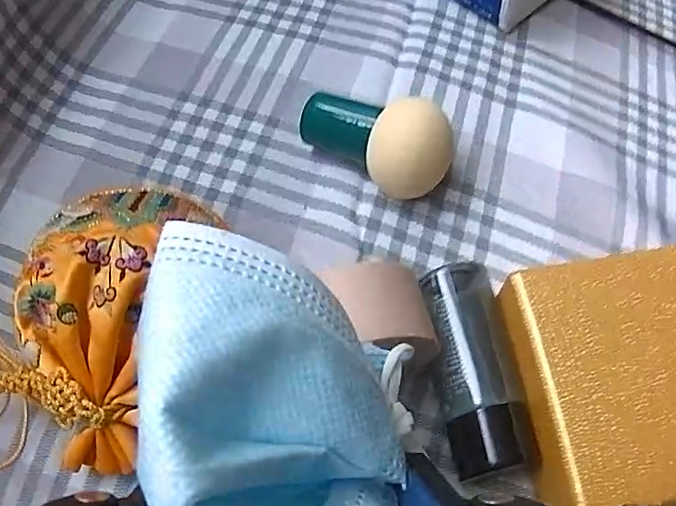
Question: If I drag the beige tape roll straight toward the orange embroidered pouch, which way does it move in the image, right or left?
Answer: left

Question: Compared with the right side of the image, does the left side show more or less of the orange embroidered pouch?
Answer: more

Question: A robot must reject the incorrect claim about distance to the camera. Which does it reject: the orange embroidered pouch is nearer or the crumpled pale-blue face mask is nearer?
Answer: the orange embroidered pouch is nearer

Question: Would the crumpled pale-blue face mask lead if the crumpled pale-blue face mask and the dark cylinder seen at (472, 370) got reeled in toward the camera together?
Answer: yes

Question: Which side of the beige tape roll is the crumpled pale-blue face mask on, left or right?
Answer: left

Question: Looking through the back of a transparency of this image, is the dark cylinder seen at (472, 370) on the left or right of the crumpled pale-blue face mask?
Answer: left

